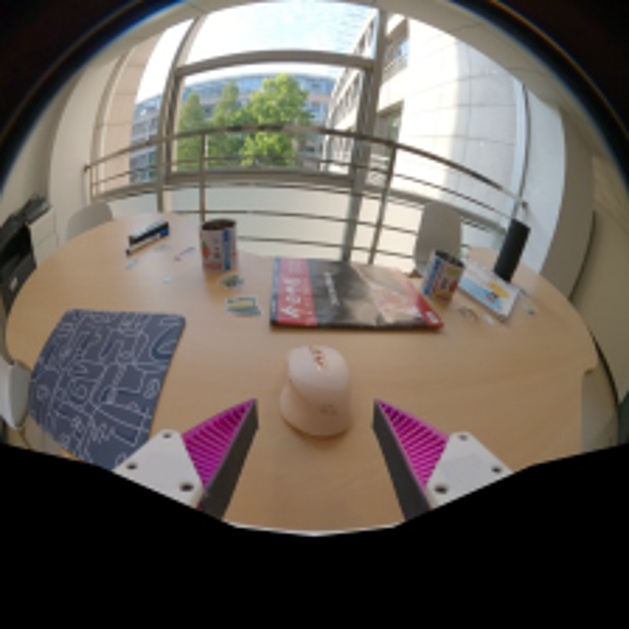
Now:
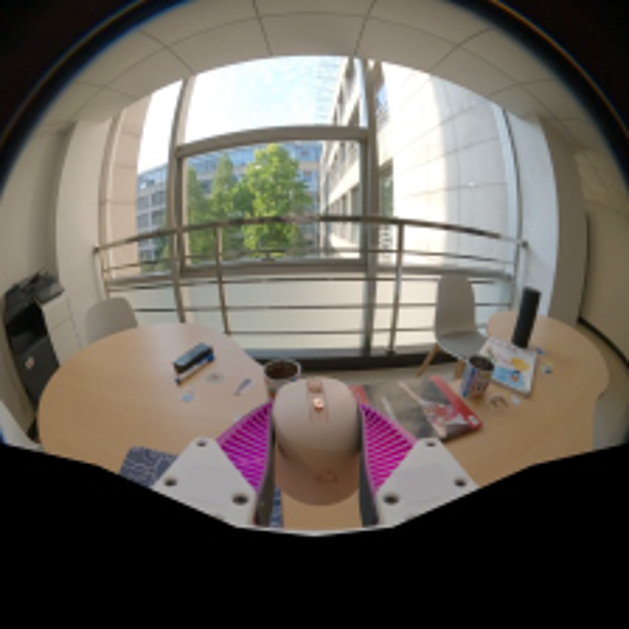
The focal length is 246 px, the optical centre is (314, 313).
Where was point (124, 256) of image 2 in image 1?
[114, 169]
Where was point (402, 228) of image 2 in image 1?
[396, 152]
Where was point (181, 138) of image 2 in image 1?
[182, 61]
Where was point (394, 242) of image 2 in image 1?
[386, 164]
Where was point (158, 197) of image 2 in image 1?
[153, 112]
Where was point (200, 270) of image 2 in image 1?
[185, 176]
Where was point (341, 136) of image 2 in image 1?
[347, 61]
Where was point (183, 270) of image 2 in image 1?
[169, 177]
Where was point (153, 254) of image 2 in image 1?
[141, 163]
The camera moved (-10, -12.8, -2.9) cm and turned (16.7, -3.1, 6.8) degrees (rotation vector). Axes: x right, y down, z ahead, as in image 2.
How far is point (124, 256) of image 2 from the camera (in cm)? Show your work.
Match in image 1: (114, 169)
Lens distortion: too large to triangulate
Depth by eye ~ 167.9 cm
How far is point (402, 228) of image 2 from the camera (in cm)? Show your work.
Match in image 1: (396, 152)
Lens distortion: too large to triangulate
Depth by eye ~ 157.8 cm
